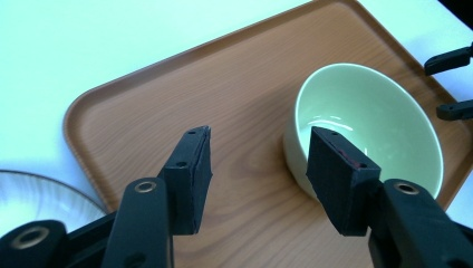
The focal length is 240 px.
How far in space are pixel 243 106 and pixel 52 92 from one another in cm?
15.8

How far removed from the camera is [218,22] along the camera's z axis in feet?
0.877

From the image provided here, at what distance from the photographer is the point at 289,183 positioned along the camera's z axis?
8.39 inches

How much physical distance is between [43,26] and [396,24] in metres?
0.434

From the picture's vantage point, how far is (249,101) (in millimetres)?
235

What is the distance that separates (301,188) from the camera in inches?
8.44

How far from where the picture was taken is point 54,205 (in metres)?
0.150

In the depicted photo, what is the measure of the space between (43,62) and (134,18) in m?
0.090

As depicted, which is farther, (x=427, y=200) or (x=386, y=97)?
(x=386, y=97)

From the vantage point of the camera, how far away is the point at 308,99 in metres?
0.211

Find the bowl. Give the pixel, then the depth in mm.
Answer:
(368, 120), 224 mm

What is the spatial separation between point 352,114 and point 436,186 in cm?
8.6

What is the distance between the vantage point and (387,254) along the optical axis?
66 mm

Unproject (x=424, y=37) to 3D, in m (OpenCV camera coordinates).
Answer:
(0.282, -0.145, 0.361)

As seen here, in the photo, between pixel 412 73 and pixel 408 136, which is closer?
pixel 408 136

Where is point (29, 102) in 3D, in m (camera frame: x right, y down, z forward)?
(-0.159, -0.025, 0.184)

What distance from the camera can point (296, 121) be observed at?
165 mm

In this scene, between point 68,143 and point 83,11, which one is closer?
point 68,143
